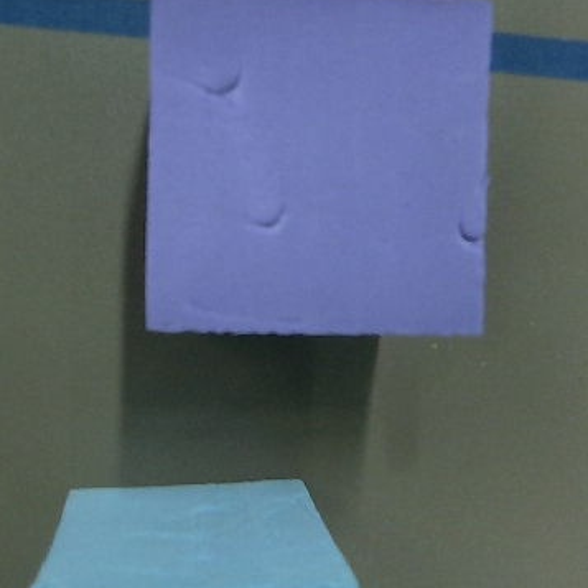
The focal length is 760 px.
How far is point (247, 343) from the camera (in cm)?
22.0
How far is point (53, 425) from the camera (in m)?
0.219
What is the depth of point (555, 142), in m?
0.221
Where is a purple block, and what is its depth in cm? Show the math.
Location: (317, 208)
Opposite edges: (150, 158), (486, 165)
Size in pixels = sqrt((486 - 150)^2 + (165 - 158)^2) = 336 px
True size: about 7.0 cm
Distance from the camera = focal length * true size / size in pixels = 760 * 7.0 / 336 = 15.8 cm
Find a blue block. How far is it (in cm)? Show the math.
Location: (210, 567)
Opposite edges: (43, 567), (348, 567)
Size in pixels = 348 - 43 = 305 px
True size: about 6.4 cm
Distance from the camera = focal length * true size / size in pixels = 760 * 6.4 / 305 = 15.9 cm
